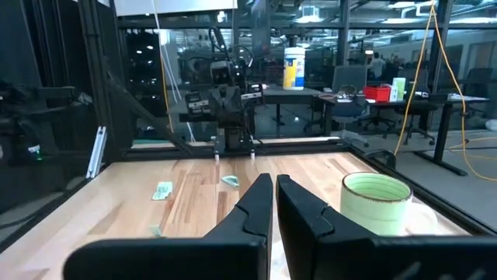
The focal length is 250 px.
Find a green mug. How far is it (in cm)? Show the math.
Position in the image: (377, 204)
Opposite edges: (340, 199), (431, 210)
Span in the image = √((431 − 340)² + (210 − 199)²) = 92 px
True span ≈ 11.4 cm
Depth = focal length × true span / span in the image = 250 × 11.4 / 92 = 31.0 cm
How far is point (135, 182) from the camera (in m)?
0.595
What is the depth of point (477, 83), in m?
4.080
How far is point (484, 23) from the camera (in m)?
3.933
